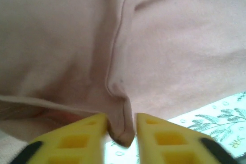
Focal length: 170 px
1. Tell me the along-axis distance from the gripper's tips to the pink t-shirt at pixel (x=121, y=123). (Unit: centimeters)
In the pointing direction, the distance still to close between the jaws and the pink t-shirt at pixel (x=121, y=123) is 1.5cm.
